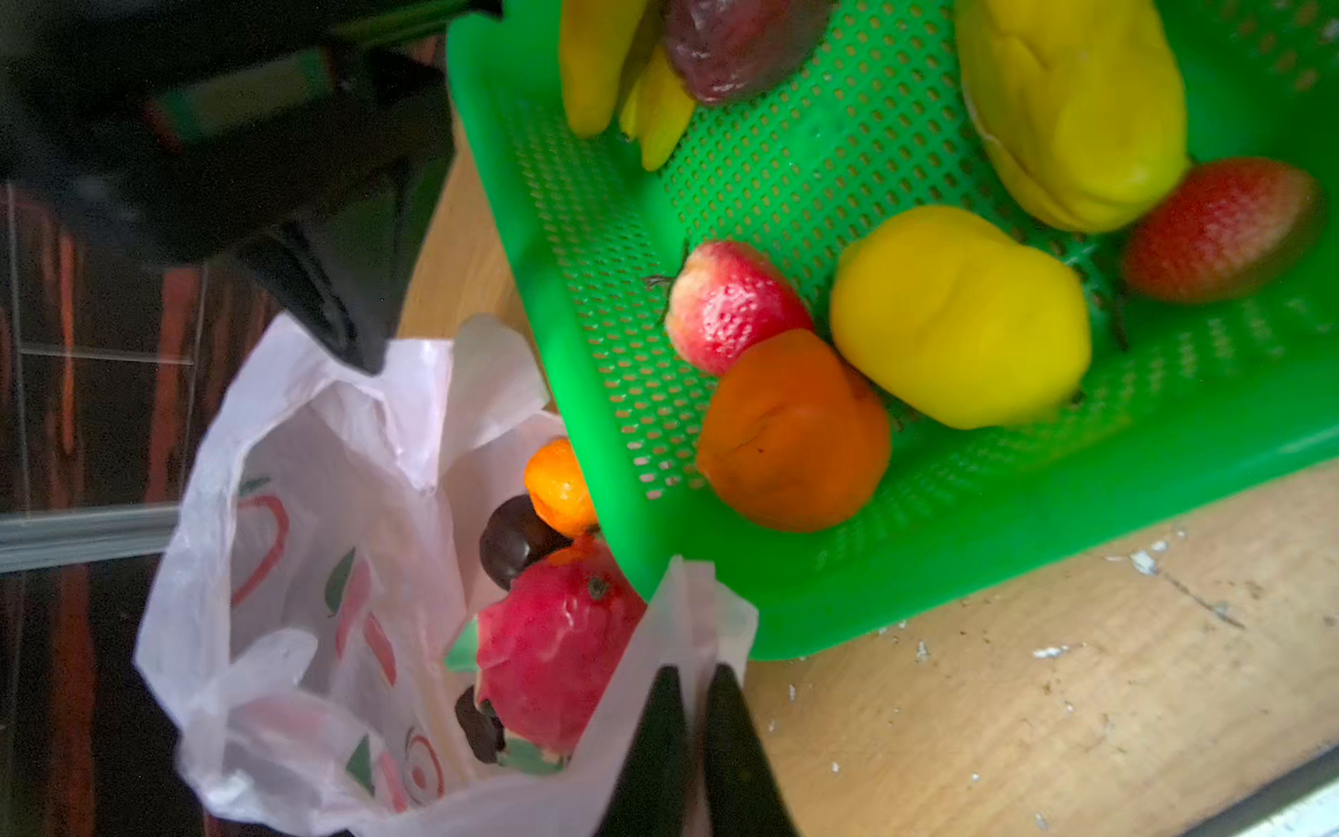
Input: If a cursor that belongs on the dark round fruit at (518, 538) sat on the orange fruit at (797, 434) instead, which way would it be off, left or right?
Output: Right
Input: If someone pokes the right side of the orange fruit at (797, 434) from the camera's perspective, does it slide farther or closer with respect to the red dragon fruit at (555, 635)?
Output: Closer
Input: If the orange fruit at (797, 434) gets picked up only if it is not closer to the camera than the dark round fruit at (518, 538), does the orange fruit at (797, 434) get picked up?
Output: No
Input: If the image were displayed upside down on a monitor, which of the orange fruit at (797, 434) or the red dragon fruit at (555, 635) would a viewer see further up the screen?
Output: The red dragon fruit
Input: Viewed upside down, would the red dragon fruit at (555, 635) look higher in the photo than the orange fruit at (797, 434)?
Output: Yes
